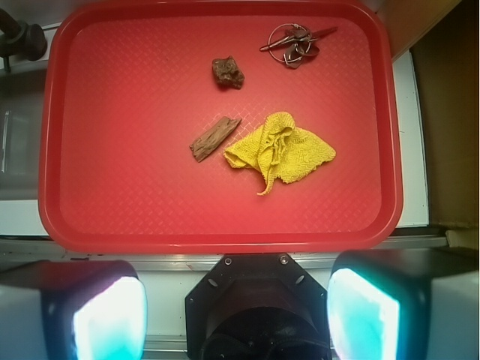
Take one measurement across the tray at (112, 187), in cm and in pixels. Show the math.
Physical size: about 40.6 cm
Edge pixels: (43, 127), (397, 127)
Apparent size = 397 - 43 = 354 px
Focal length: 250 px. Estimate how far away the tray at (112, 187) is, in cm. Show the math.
Distance from the camera = focal length * physical size / apparent size = 250 * 40.6 / 354 = 28.7 cm
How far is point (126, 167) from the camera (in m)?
0.282
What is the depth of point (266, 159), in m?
0.258
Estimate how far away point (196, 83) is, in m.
0.290
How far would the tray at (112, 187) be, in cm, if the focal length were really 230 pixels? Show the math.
Distance from the camera = focal length * physical size / apparent size = 230 * 40.6 / 354 = 26.4 cm
